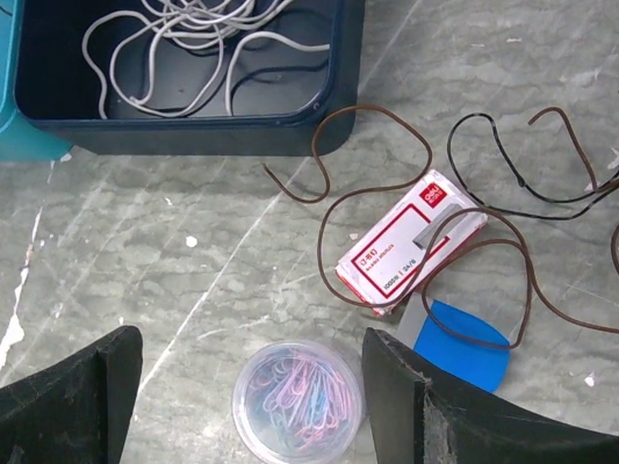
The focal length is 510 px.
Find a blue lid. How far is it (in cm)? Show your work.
Position in the image: (462, 346)
Edges: (422, 325), (507, 366)
Size in the image = sqrt((507 - 422)^2 + (366 - 325)^2) = 94 px
Physical size ≈ 4.2 cm
Depth = focal length * physical size / size in the image = 510 * 4.2 / 94 = 22.8 cm
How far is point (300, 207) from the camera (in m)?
0.29
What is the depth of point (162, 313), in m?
0.31
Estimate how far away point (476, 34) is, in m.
0.26
